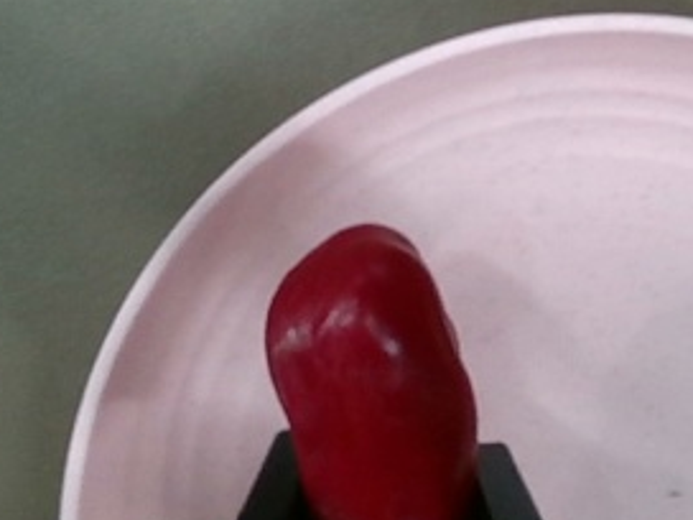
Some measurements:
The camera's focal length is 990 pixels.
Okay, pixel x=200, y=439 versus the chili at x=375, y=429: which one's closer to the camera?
chili at x=375, y=429

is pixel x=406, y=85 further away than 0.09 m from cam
Yes.

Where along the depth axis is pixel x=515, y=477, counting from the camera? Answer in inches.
5.9

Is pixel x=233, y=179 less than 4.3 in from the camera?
No.

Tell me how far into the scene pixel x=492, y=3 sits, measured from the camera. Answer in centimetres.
19.3

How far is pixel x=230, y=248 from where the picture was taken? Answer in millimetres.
189

